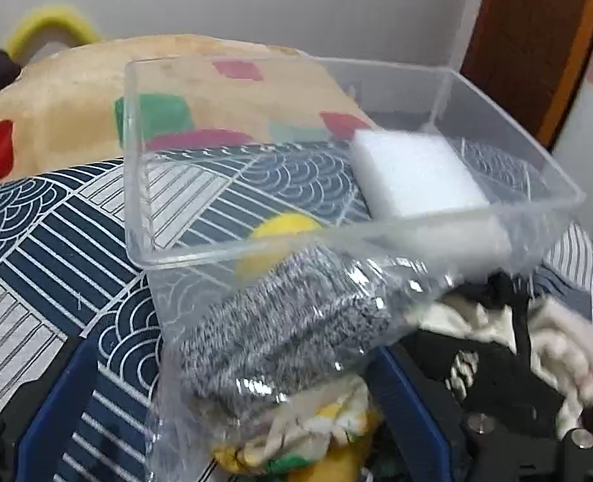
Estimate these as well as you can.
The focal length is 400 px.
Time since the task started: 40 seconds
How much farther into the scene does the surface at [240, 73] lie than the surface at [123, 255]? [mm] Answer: Roughly 44 millimetres.
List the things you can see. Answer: Clear plastic box, white block, yellow object, plastic-wrapped grey item, cloth items, patterned fabric, gripper
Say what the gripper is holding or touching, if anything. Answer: The gripper appears to be holding a grey speckled item in clear plastic wrapping.
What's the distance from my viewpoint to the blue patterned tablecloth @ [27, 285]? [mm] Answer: Roughly 170 millimetres.
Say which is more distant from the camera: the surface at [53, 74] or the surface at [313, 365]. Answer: The surface at [53, 74].
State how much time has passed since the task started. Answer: 40 seconds have passed since the task started.
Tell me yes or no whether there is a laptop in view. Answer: No, there isn't.
